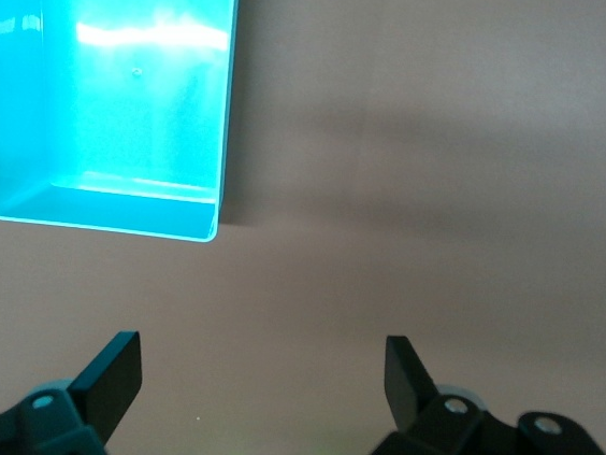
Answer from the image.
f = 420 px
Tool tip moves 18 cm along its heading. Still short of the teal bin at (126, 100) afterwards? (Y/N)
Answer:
Y.
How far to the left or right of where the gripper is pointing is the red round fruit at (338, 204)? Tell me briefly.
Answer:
I can't find the red round fruit in this picture.
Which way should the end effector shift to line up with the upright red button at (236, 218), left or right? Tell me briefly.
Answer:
I don't see an upright red button.
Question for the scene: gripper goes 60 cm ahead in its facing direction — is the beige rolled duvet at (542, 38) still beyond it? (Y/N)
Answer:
I can't answer that: there isn't a beige rolled duvet in the photo.
